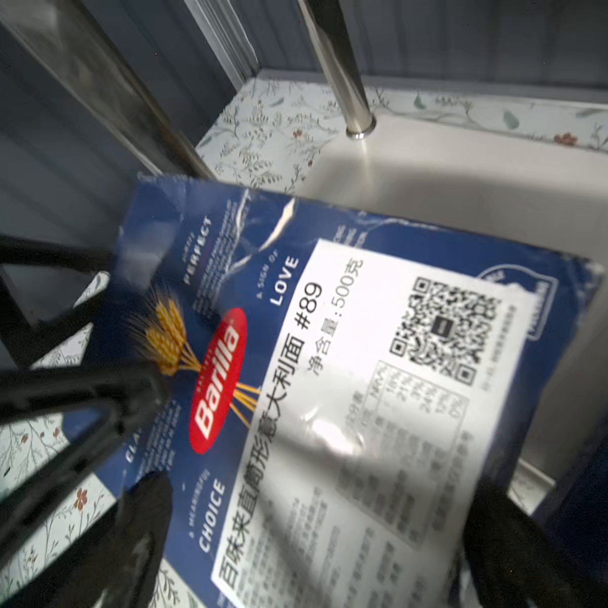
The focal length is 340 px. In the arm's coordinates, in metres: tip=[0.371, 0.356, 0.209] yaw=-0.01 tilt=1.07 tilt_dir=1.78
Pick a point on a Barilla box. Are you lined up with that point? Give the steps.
Barilla box: at (354, 343)
Where the gripper would land if lowered straight down: (311, 490)
Error right in the picture ≈ 0.019 m
Error up in the picture ≈ 0.032 m
Picture right, in the arm's axes = (cos(yaw), sin(yaw)) = (cos(-0.01), sin(-0.01)) = (1.000, -0.010)
Picture up, in the arm's axes = (-sin(yaw), cos(yaw)) = (0.010, 1.000)
Move = error right × picture right + error up × picture up = 0.019 × (1.000, -0.010) + 0.032 × (0.010, 1.000) = (0.019, 0.032) m
Goal = tip + move = (0.371, 0.356) + (0.019, 0.032) = (0.390, 0.388) m
Distance to move = √(0.019² + 0.032²) = 0.037 m
Lined up (within 0.02 m)? 0.037 ≥ 0.02, so no
